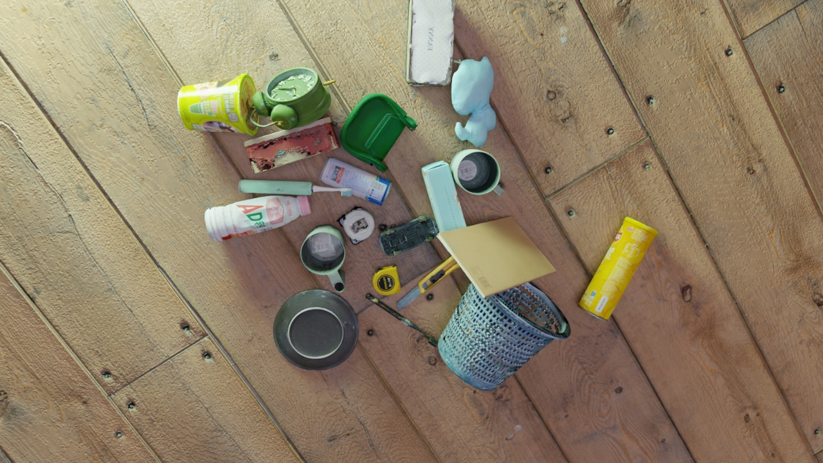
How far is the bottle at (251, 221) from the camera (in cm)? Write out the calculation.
Edge pixels: (205, 227), (310, 204)
Real size ≈ 20.8 cm
Size in pixels = √((310 - 205)² + (227 - 204)²) = 107 px
Focal length ≈ 590 px
Depth = focal length × real size / size in pixels = 590 × 20.8 / 107 = 114.7 cm
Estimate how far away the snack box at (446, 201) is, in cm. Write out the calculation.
Edge pixels: (433, 162), (452, 230)
Real size ≈ 13.9 cm
Size in pixels = √((452 - 433)² + (230 - 162)²) = 71 px
Depth = focal length × real size / size in pixels = 590 × 13.9 / 71 = 115.5 cm
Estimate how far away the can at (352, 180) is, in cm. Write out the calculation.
Edge pixels: (323, 168), (387, 195)
Real size ≈ 13.7 cm
Size in pixels = √((387 - 323)² + (195 - 168)²) = 69 px
Depth = focal length × real size / size in pixels = 590 × 13.7 / 69 = 117.1 cm
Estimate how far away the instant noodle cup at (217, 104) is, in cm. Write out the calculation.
Edge pixels: (177, 105), (253, 105)
Real size ≈ 14.1 cm
Size in pixels = 253 - 177 = 76 px
Depth = focal length × real size / size in pixels = 590 × 14.1 / 76 = 109.5 cm
